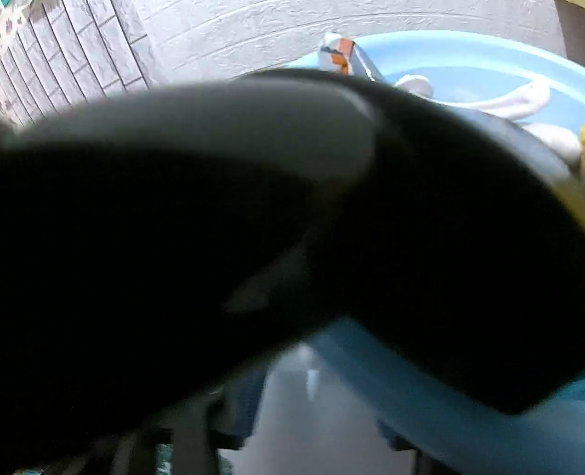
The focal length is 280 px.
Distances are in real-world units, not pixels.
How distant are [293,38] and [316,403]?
23.32 inches

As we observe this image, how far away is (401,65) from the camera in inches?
5.74

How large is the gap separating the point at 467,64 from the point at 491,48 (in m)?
0.027

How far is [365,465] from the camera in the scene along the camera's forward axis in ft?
0.263

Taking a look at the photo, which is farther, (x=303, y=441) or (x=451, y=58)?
(x=451, y=58)

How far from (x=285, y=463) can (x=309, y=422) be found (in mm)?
21

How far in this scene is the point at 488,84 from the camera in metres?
0.140

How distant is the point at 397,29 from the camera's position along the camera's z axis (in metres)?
0.414

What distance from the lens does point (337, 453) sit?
0.087 metres

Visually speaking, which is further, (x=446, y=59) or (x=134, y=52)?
(x=134, y=52)

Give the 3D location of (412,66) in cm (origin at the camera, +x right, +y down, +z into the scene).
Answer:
(7.4, -11.3, 14.7)

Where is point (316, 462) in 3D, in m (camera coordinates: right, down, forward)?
(0.008, 0.090, 0.086)

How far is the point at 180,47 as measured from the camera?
480 millimetres

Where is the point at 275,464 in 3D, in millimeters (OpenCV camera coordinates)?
(-9, 93, 89)

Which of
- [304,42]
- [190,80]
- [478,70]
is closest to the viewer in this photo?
[478,70]

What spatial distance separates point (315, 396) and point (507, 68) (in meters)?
0.237

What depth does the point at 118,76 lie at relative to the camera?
0.520 m

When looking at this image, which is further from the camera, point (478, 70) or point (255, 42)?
point (255, 42)

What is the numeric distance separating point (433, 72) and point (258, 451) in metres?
0.236

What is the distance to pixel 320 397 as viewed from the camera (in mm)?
105

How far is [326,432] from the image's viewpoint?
94 millimetres

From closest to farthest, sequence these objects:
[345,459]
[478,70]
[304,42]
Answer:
1. [345,459]
2. [478,70]
3. [304,42]

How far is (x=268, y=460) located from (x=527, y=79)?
0.275m
